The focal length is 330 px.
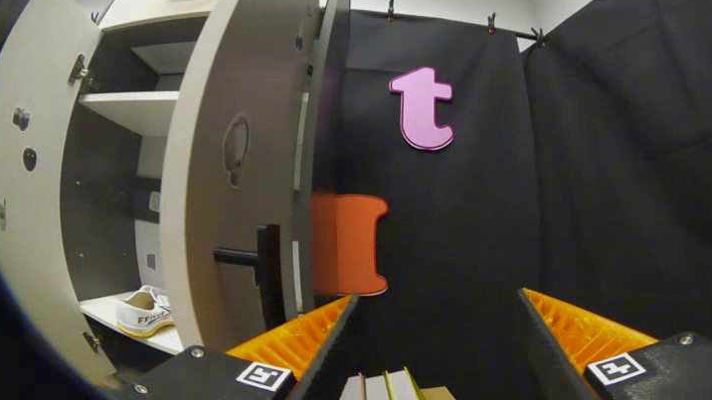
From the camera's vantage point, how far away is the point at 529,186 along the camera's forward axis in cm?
81.2

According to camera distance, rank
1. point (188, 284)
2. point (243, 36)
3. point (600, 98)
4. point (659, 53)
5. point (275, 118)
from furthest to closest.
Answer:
point (600, 98), point (659, 53), point (275, 118), point (243, 36), point (188, 284)

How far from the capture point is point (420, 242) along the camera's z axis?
807 mm

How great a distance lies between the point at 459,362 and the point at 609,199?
643 millimetres

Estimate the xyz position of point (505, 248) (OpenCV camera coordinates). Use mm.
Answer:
(394, 163, 789)

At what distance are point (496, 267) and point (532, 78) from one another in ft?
2.340

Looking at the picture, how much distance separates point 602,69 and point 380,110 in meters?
0.643

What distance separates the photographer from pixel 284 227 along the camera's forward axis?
346 mm

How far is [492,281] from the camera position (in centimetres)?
78.1

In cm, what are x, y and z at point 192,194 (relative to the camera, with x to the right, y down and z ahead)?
(-8.2, 0.0, 14.4)

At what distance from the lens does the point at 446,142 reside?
32.19 inches

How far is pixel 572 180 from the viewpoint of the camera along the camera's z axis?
73.7cm

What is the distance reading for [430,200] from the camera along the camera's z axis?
0.818 meters

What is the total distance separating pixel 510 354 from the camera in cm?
74.9

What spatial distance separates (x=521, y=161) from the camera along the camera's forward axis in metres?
0.823

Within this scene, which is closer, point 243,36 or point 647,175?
point 243,36

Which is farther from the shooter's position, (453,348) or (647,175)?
(453,348)

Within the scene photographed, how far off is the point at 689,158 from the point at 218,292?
2.507 ft

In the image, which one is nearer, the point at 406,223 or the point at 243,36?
the point at 243,36

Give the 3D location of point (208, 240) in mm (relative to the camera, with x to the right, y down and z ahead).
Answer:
(-82, 28, 163)

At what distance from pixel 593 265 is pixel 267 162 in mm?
792

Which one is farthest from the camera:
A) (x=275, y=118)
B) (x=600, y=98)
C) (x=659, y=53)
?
(x=600, y=98)

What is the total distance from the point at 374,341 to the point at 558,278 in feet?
1.775
